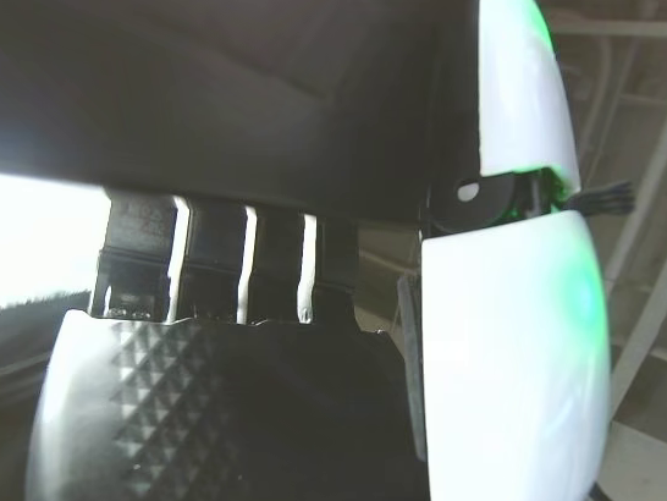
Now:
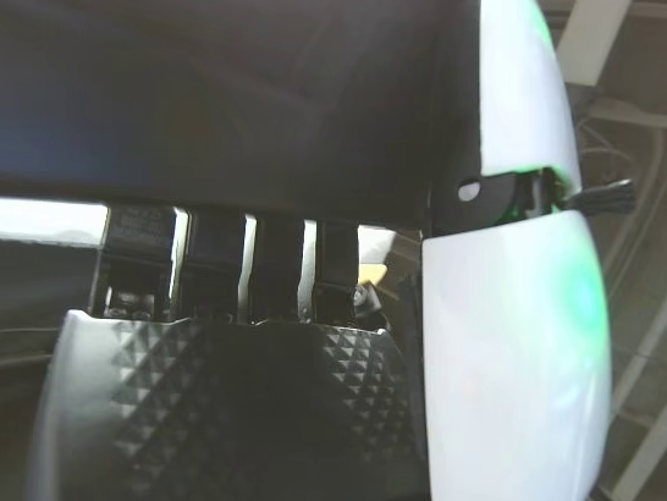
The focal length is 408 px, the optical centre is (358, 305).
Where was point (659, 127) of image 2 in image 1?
[604, 35]
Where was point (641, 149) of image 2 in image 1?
[589, 60]
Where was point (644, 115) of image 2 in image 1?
[588, 22]
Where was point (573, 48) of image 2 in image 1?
out of view
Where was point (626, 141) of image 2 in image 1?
[572, 53]
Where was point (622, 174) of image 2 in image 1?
[571, 90]
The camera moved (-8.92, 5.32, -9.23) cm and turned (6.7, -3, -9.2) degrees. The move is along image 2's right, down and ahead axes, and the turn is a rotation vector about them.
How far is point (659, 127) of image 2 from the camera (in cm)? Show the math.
Match in image 1: (604, 35)
Lens distortion: too large to triangulate
Depth ~ 180.0 cm
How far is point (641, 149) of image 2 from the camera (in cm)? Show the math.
Match in image 1: (589, 60)
Lens distortion: too large to triangulate
Depth ~ 189.4 cm
